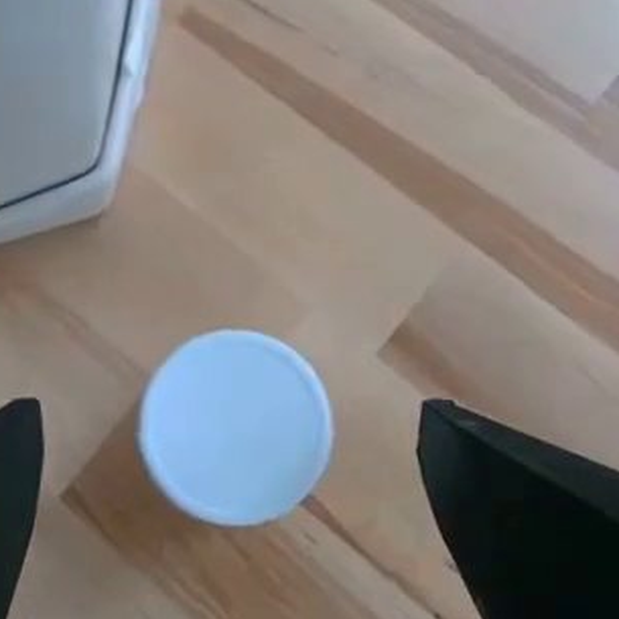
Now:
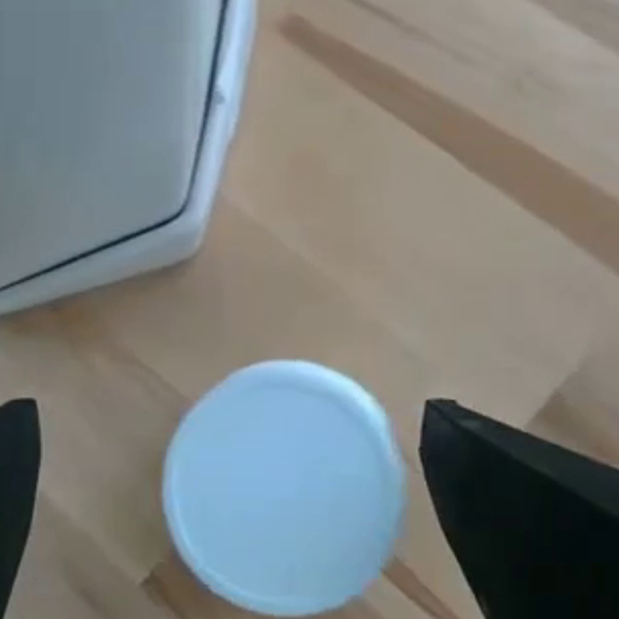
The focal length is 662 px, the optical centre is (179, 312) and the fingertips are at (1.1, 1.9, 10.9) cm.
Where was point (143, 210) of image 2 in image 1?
[59, 161]
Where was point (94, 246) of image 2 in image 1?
[17, 196]
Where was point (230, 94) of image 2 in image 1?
[136, 69]
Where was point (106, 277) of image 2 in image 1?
[28, 228]
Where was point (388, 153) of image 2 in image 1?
[269, 126]
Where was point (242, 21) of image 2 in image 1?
[147, 9]
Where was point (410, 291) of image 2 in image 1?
[289, 241]
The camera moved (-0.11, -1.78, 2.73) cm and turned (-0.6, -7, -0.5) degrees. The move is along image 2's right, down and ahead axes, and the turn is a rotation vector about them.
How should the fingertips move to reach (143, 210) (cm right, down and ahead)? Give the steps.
Same point in image 1: (59, 161)
Lens distortion: small
Corrected for the turn = (59, 161) rotated by (0.6, 7, 0.5) degrees = (142, 155)
Disparity in y = 155 - 210 = -55 px
Pixels from centre = 155 - 312 = -157 px
Depth = (focal length * move down - pixels from centre * move ahead) / disparity = (662 * (-1.78) - (-157) * 2.73) / (-55) = (-1178.36 - (-428.61)) / (-55) = -749.75 / (-55) = 13.6 cm
Right of the camera = (x - centre x) * depth / focal length = (143 - 179) * 13.6 / 662 = -0.7 cm
Down from the camera = (y - centre y) * depth / focal length = (210 - 312) * 13.6 / 662 = -2.1 cm
From the fingertips = (right, down, depth) - fingertips = (-0.7, -2.1, 13.6) - (1.1, 1.9, 10.9) = (-1.8, -4.0, 2.7) cm
Between the fingers? no
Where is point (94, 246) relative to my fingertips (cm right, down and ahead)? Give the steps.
Same point in image 1: (17, 196)
Lens distortion: small
Corrected for the turn = (17, 196) rotated by (0.6, 7, 0.5) degrees = (101, 190)
Disparity in y = 190 - 246 = -56 px
Pixels from centre = 190 - 312 = -122 px
Depth = (focal length * move down - pixels from centre * move ahead) / disparity = (662 * (-1.78) - (-122) * 2.73) / (-56) = (-1178.36 - (-333.06)) / (-56) = -845.3 / (-56) = 15.1 cm
Right of the camera = (x - centre x) * depth / focal length = (94 - 179) * 15.1 / 662 = -1.9 cm
Down from the camera = (y - centre y) * depth / focal length = (246 - 312) * 15.1 / 662 = -1.5 cm
From the fingertips = (right, down, depth) - fingertips = (-1.9, -1.5, 15.1) - (1.1, 1.9, 10.9) = (-3.0, -3.4, 4.2) cm
Between the fingers? no
